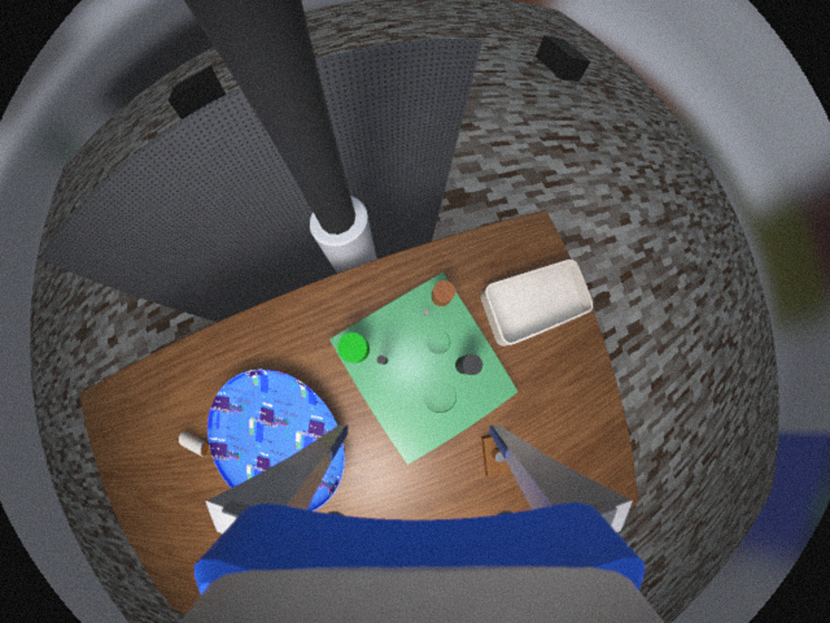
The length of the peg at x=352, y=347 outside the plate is 36 mm.
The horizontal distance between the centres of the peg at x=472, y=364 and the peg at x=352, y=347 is 146 mm.
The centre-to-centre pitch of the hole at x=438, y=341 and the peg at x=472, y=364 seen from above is 47 mm.
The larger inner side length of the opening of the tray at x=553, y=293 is 167 mm.
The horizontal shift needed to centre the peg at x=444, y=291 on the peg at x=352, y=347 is 137 mm.
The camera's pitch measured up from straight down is 11°.
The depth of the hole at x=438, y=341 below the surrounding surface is 7 mm.
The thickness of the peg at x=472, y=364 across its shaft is 25 mm.
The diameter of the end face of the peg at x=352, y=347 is 36 mm.
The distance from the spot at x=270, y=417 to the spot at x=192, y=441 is 156 mm.
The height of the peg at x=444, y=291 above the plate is 27 mm.
